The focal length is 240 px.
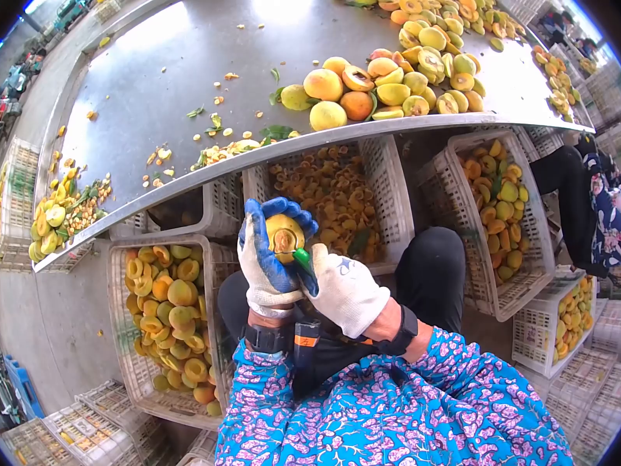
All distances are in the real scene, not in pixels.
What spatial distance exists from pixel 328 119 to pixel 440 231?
262 millimetres

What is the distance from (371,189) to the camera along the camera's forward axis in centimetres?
71.3

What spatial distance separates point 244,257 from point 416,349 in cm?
23.1

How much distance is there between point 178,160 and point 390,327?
45.1 centimetres

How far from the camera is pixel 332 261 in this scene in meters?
0.273

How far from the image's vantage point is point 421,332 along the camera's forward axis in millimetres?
246

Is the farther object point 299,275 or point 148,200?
point 148,200

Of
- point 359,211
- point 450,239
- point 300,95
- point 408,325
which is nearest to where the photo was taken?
point 408,325

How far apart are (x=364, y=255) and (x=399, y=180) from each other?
25.1 cm

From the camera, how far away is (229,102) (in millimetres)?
409

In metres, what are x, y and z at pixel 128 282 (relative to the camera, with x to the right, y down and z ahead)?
(-0.517, 0.132, 0.520)

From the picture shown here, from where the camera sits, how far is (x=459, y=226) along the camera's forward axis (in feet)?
1.998

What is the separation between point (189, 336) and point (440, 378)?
532 millimetres

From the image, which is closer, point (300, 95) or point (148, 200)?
point (148, 200)

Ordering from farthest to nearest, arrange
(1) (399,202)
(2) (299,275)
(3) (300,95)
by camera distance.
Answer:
1. (1) (399,202)
2. (3) (300,95)
3. (2) (299,275)

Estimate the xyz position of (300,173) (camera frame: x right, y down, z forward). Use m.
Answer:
(-0.035, -0.202, 0.789)

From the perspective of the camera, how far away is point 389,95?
1.164 feet

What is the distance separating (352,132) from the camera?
1.119 feet

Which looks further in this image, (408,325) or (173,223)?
(173,223)

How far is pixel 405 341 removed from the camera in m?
0.236

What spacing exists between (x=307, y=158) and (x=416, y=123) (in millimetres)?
500

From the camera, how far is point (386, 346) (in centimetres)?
24.4

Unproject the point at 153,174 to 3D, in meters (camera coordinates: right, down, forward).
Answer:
(-0.318, -0.125, 0.401)
